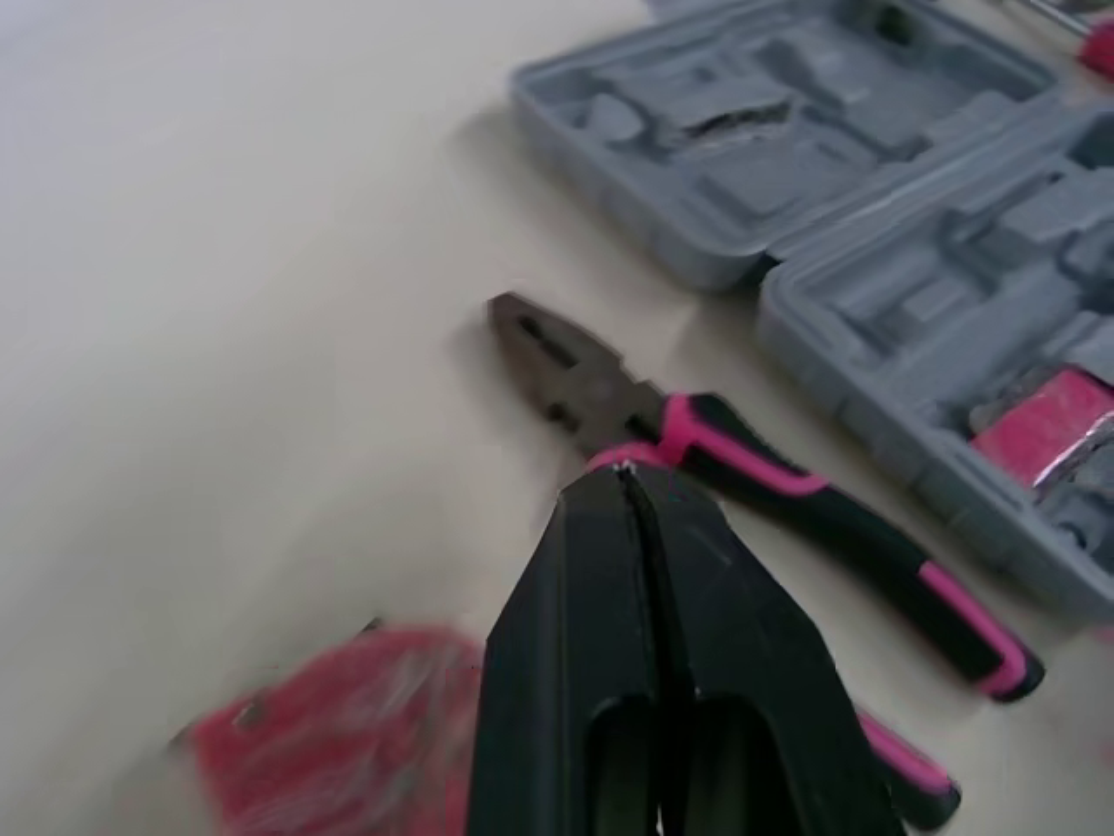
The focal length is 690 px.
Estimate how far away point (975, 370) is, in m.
0.19
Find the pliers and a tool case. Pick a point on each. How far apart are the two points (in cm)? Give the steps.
Pliers: pixel (570, 375), depth: about 17.9 cm
Tool case: pixel (864, 157), depth: about 25.1 cm
Difference across the image: about 13.8 cm
Depth difference = 25.1 - 17.9 = 7.2 cm
Straight-line distance = sqrt(difference across the image^2 + depth difference^2) = sqrt(13.8^2 + 7.2^2) = 15.6 cm
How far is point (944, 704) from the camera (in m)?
0.14
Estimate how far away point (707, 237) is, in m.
0.21
